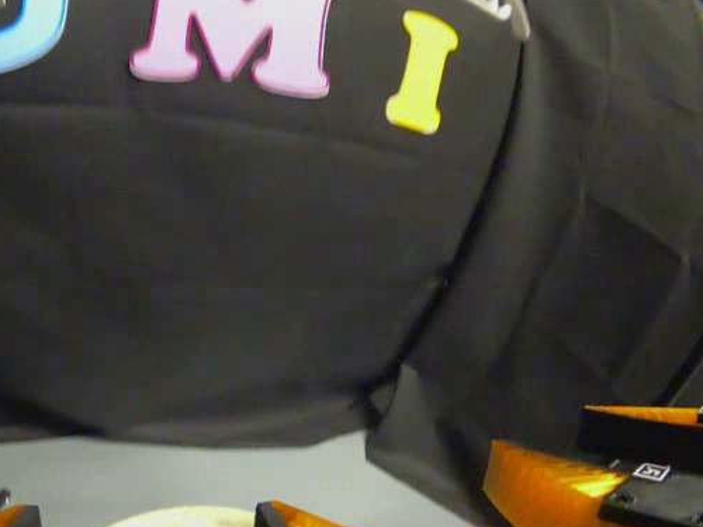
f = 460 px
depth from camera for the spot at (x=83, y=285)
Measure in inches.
27.8
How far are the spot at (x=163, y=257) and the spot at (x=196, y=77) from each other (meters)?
0.373
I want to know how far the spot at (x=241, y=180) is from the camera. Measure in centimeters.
76.7
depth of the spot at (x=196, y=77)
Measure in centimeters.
63.2
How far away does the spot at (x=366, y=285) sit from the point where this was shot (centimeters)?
107.2
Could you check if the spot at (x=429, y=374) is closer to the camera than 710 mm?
no
